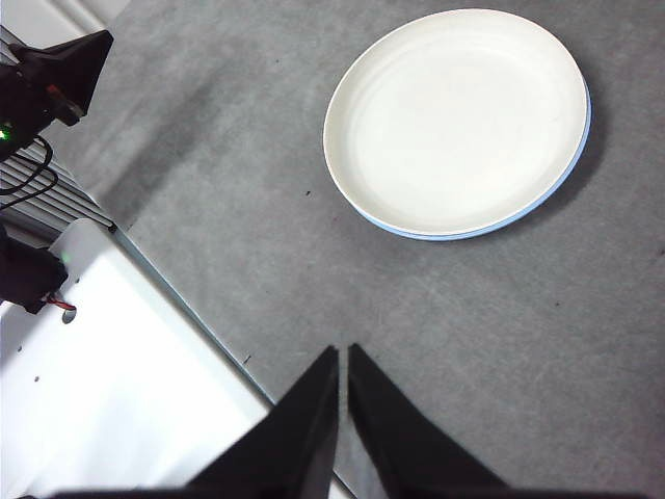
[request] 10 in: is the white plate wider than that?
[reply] no
